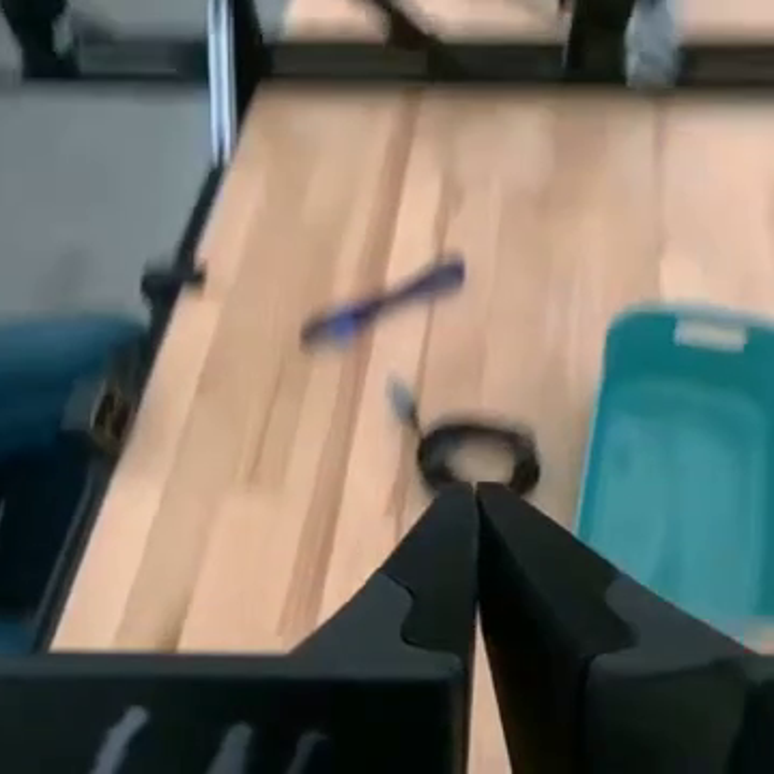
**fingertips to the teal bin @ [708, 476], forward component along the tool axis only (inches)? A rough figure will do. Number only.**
14

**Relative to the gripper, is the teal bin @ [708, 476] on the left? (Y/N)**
N

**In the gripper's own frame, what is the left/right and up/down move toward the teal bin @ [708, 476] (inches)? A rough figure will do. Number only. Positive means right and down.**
[8, 7]

